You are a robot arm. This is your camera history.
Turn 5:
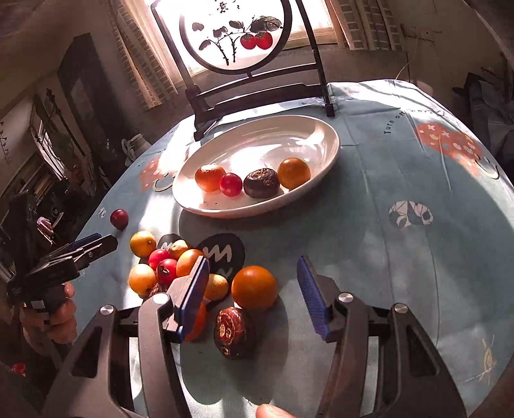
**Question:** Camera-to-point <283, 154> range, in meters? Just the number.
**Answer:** 0.303

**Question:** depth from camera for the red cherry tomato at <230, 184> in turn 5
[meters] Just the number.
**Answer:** 0.246

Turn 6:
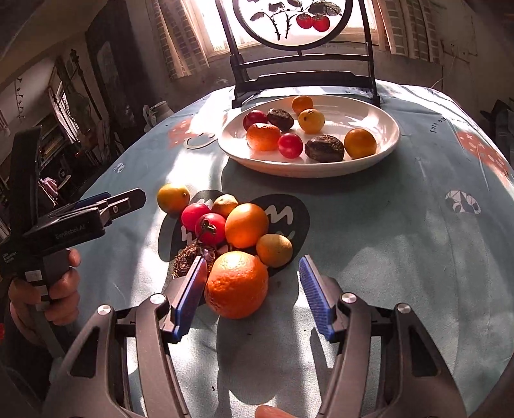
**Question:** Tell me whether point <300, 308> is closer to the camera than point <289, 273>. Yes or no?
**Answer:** Yes.

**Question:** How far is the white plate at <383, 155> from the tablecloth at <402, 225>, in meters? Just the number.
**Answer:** 0.071

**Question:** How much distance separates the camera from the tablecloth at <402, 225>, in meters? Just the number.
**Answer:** 0.140

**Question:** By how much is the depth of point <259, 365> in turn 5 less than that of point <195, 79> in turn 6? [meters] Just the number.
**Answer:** 0.993

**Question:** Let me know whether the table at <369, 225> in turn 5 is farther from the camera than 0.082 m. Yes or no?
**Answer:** Yes.

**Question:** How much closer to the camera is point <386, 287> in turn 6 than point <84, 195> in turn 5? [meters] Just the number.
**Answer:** 1.447

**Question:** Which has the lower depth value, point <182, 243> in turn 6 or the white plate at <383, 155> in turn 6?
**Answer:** white plate at <383, 155> in turn 6

